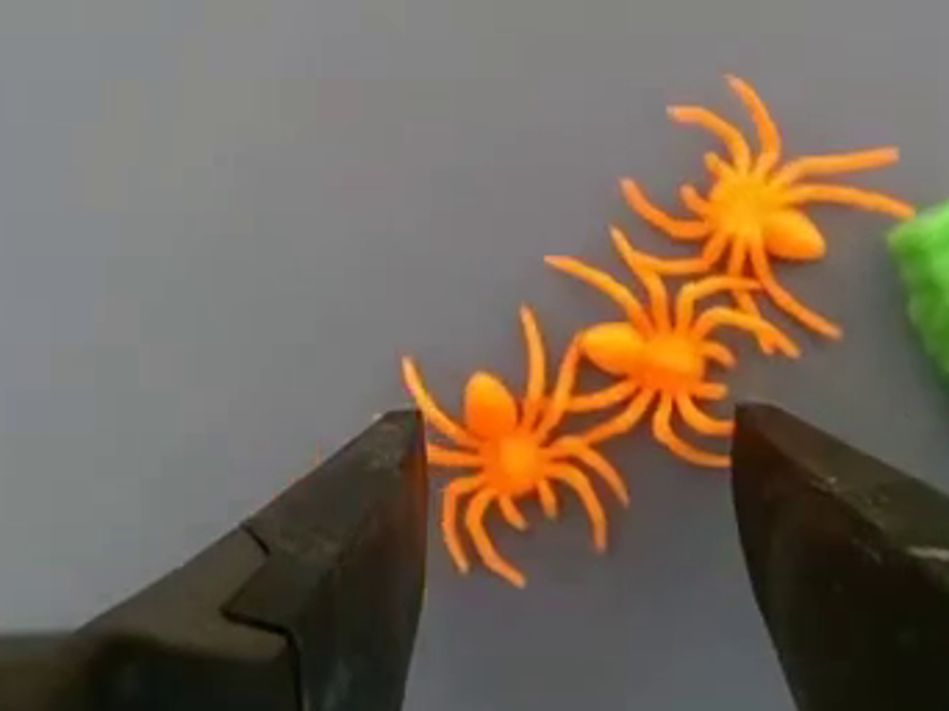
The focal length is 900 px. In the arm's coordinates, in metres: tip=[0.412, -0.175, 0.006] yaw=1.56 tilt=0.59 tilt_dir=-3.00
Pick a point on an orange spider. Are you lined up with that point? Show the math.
Orange spider: pixel (514, 459)
Going straight down, the gripper lands at: (576, 462)
Offset right in the picture ≈ -0.007 m
Offset up in the picture ≈ 0.001 m
Picture right, in the arm's axes = (cos(yaw), sin(yaw)) = (cos(1.56), sin(1.56)) = (0.011, 1.000)
Picture up, in the arm's axes = (-sin(yaw), cos(yaw)) = (-1.000, 0.011)
Move = offset right · picture right + offset up · picture up = -0.007 · (0.011, 1.000) + 0.001 · (-1.000, 0.011) = (-0.001, -0.007) m
Target = tip + move = (0.412, -0.175) + (-0.001, -0.007) = (0.411, -0.182) m
Distance to move = √((-0.001)² + (-0.007)²) = 0.007 m
Lined up (within 0.02 m)? 0.007 < 0.02, so yes
